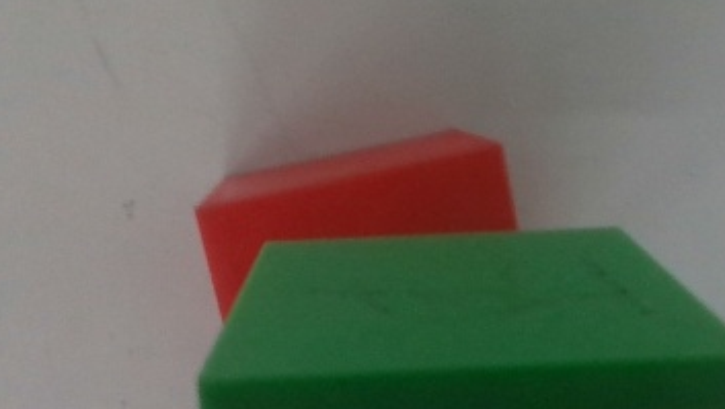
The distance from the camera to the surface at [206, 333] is 0.20 m.
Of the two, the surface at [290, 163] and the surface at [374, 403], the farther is the surface at [290, 163].
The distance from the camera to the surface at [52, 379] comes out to 0.20 m.
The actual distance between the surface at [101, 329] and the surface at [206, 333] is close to 0.02 m.
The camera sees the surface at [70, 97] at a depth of 0.19 m.
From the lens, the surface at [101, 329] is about 0.20 m away.
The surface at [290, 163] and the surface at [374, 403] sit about 0.11 m from each other.
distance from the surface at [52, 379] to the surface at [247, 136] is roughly 0.06 m
